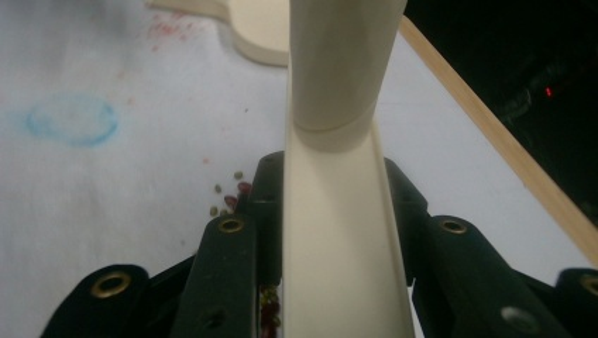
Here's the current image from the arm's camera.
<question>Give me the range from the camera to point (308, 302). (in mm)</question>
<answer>approx. 66 millimetres</answer>
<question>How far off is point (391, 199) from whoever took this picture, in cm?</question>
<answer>approx. 8.3 centimetres</answer>
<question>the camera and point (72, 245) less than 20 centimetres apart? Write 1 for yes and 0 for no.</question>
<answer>1</answer>
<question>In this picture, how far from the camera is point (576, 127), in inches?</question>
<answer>approx. 54.8 inches</answer>
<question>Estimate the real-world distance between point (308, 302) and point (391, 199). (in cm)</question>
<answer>approx. 3.5 centimetres</answer>
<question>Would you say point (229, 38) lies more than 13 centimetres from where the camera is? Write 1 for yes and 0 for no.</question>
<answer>1</answer>
